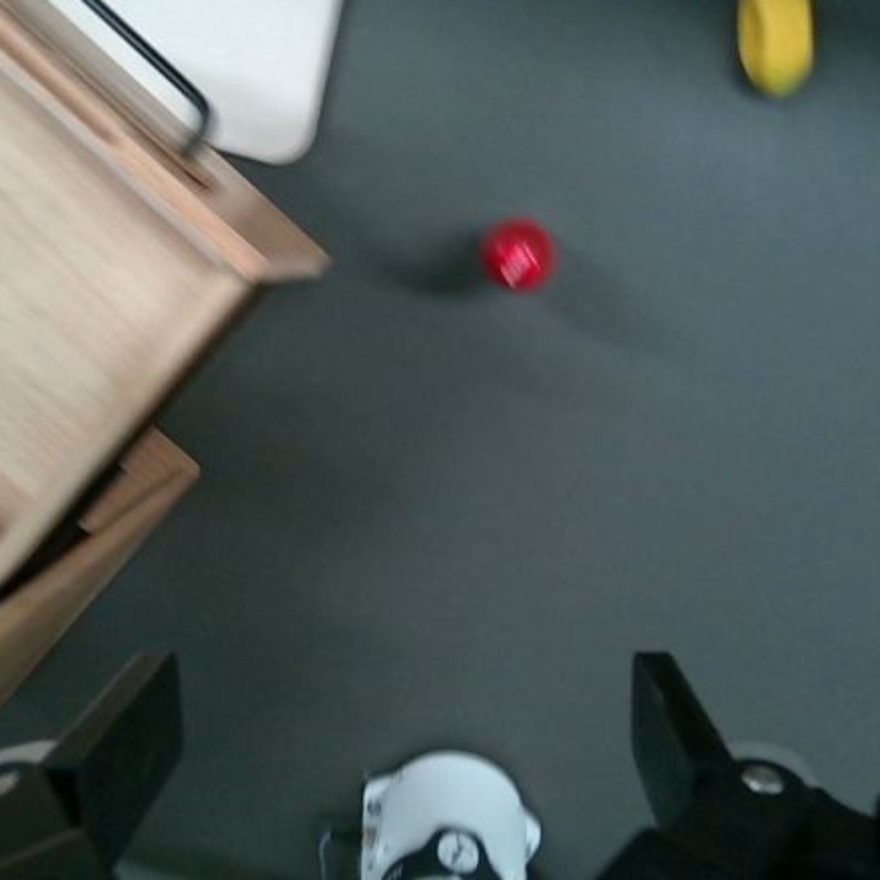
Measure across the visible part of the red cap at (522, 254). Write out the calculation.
True span: about 5.0 cm
Edges: (481, 254), (553, 254)
Span in pixels = 553 - 481 = 72 px
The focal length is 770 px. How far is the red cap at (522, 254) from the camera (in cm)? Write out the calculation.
Distance = focal length * true span / span in pixels = 770 * 5.0 / 72 = 53.5 cm
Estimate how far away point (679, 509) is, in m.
0.711
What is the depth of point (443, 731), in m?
0.783
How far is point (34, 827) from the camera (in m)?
0.090
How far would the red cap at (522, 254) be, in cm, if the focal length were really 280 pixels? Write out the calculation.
Distance = focal length * true span / span in pixels = 280 * 5.0 / 72 = 19.4 cm
